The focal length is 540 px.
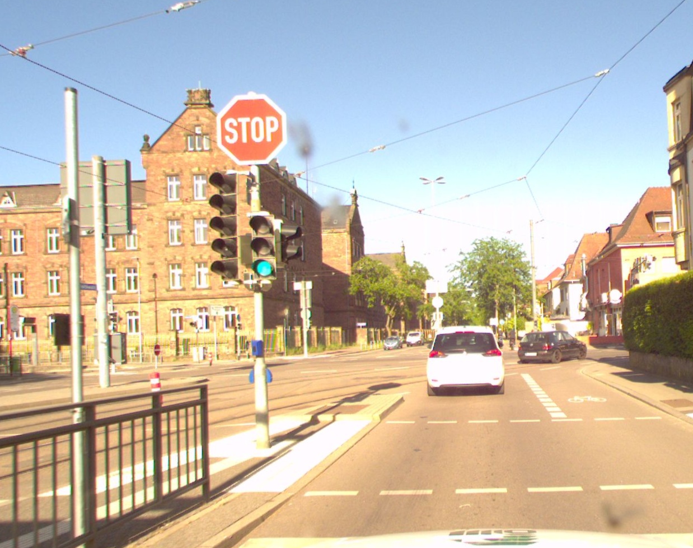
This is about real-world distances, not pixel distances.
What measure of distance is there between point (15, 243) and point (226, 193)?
5660 centimetres

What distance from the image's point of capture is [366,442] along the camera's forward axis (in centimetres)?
747

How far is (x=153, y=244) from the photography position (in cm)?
5296

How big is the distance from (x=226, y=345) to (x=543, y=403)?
39875 mm

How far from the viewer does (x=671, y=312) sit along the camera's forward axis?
11845 millimetres

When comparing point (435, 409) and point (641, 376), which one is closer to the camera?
point (435, 409)

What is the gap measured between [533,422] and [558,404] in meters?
1.93

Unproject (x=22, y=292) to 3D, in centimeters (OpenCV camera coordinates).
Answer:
(-2728, 201, 5693)

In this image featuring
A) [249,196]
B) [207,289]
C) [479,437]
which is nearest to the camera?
[479,437]

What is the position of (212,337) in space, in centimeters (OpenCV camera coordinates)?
(-1079, 553, 5090)

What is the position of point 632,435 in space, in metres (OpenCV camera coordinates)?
(3.92, 2.18, 6.65)

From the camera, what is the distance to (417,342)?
233ft

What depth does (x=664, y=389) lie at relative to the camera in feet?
33.6

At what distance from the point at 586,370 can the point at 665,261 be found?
86.7 feet

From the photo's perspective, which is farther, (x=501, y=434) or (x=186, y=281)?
(x=186, y=281)

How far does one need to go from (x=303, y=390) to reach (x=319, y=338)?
1780 inches

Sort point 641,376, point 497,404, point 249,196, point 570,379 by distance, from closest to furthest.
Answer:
point 249,196, point 497,404, point 641,376, point 570,379

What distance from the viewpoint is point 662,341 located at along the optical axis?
40.9 ft

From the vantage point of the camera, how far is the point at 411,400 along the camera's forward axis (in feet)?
38.0

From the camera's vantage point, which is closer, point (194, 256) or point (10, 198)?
point (194, 256)

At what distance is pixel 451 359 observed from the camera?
1154cm

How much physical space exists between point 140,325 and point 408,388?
1727 inches

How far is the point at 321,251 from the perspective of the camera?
6952 centimetres
